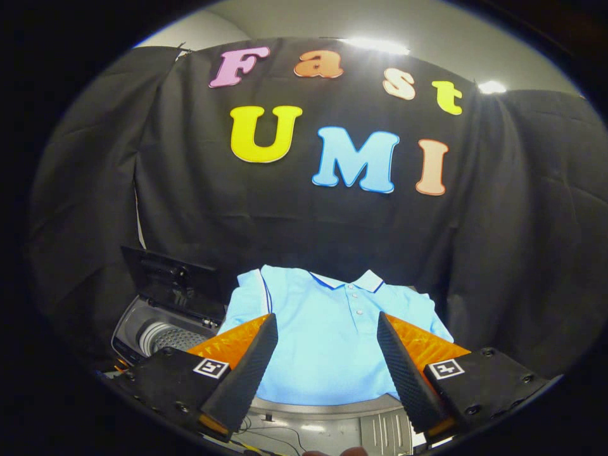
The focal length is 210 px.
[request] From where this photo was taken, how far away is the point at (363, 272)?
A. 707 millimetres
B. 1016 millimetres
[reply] B
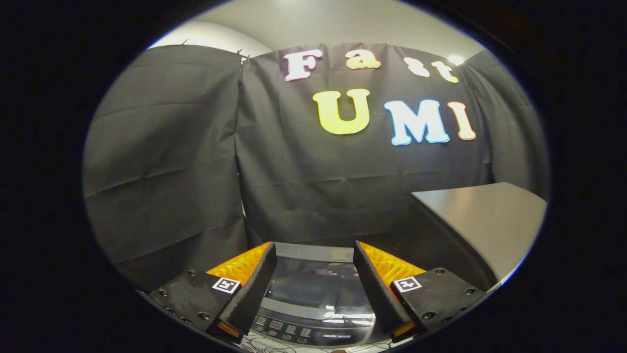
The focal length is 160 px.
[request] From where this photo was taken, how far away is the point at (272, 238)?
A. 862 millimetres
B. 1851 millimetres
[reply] A
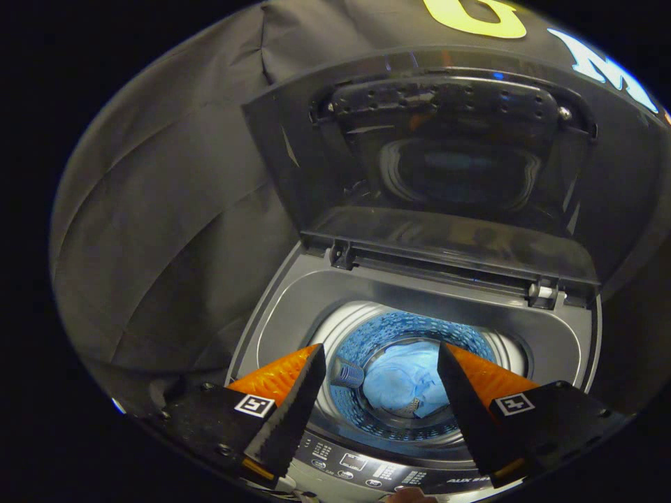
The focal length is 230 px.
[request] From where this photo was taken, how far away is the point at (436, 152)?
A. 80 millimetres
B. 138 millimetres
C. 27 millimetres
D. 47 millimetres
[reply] B
